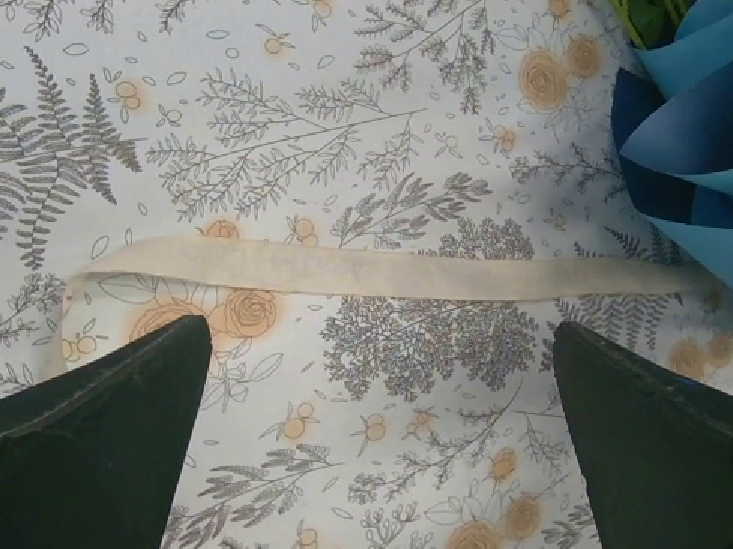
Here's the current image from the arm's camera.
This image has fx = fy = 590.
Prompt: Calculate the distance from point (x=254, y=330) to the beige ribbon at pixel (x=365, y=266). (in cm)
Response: 7.1cm

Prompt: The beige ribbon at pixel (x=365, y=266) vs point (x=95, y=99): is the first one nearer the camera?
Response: no

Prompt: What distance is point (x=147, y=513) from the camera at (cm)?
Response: 11.5cm

